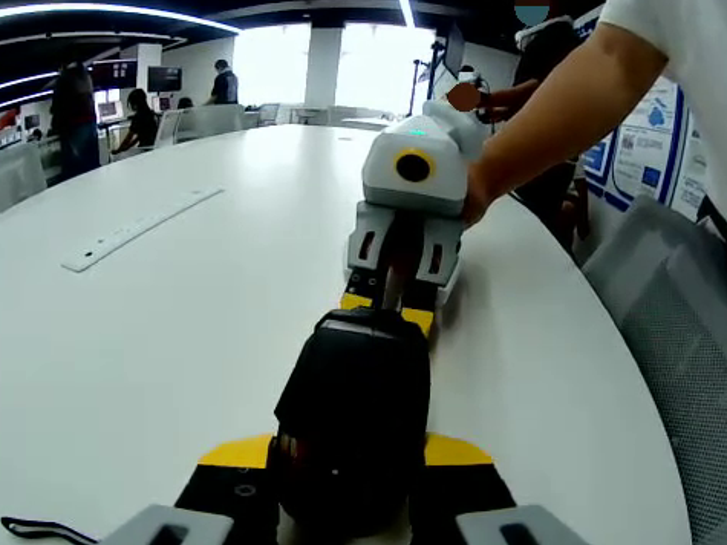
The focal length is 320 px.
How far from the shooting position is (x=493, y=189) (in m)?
0.302

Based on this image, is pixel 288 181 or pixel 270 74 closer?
pixel 288 181

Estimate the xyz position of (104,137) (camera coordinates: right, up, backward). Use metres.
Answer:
(-2.887, 1.586, -2.510)

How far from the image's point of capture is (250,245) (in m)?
0.328

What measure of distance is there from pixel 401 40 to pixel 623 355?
6141 millimetres

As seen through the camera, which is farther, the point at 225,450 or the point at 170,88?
the point at 170,88

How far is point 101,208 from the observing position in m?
0.398

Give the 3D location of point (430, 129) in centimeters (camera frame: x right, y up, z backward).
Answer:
(4.7, 10.0, -20.7)

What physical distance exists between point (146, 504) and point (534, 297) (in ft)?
1.189

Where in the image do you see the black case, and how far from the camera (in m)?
[355,407], 0.083 m

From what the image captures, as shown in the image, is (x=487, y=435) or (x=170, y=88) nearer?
(x=487, y=435)

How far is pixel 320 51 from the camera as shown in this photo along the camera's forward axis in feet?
16.363

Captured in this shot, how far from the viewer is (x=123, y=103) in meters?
2.428

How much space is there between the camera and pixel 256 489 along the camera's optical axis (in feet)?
0.232

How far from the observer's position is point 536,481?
13.0 cm

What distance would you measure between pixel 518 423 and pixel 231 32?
7504mm

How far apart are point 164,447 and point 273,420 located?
0.063 metres

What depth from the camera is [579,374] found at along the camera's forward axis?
20.7 centimetres
